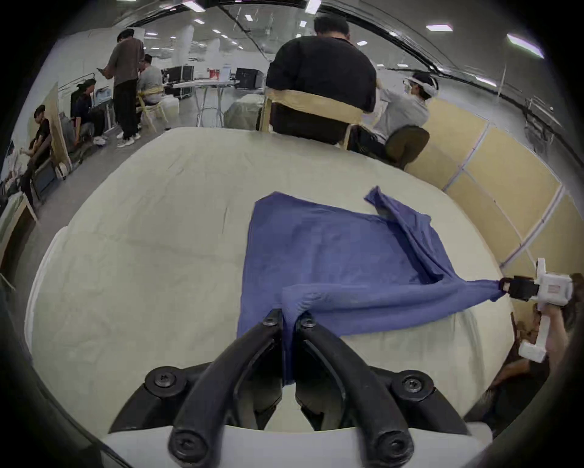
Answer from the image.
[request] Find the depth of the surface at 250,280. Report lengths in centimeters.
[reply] ~25.5 centimeters
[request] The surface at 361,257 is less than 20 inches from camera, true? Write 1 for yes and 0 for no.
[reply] 1
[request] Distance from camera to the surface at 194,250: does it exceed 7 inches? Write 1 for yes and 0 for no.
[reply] 1
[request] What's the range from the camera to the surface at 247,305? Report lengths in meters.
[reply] ~0.232 meters
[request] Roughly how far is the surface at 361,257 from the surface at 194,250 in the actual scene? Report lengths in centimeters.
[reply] ~31.0 centimeters
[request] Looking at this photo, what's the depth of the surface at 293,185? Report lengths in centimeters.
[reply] ~45.9 centimeters
